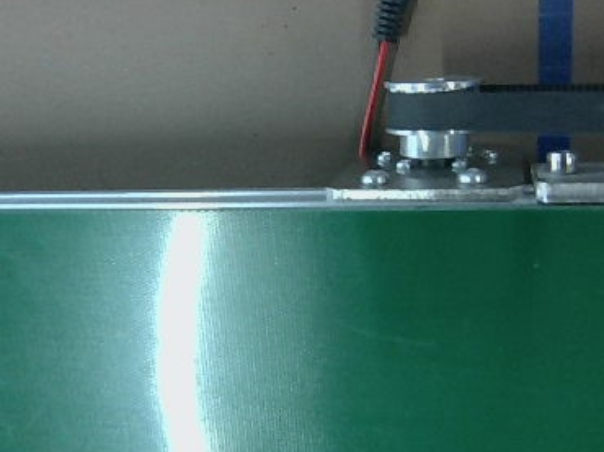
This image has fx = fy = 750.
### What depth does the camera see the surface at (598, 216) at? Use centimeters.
approx. 17.8 cm

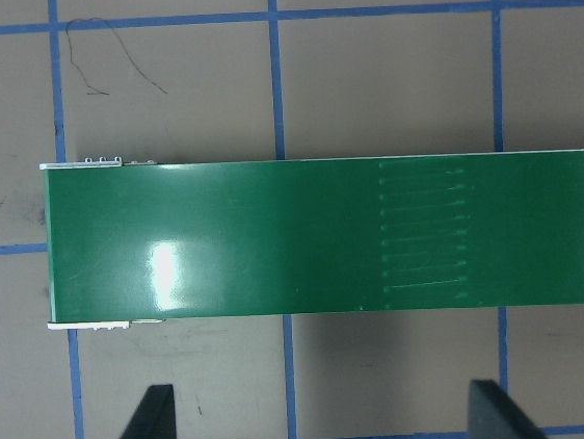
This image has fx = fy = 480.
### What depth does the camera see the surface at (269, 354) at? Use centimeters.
approx. 54.2 cm

